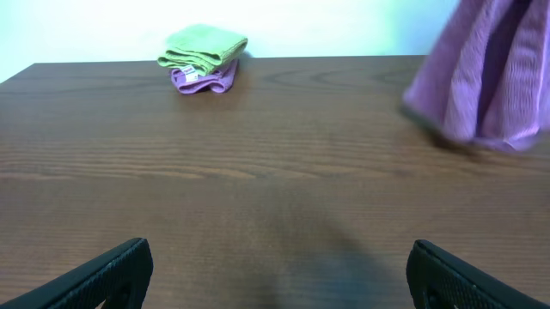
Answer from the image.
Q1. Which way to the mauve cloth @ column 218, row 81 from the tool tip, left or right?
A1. left

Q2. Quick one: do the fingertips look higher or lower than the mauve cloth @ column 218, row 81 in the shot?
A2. lower

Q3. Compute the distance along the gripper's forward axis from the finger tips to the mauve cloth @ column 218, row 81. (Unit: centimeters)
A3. 39.7cm

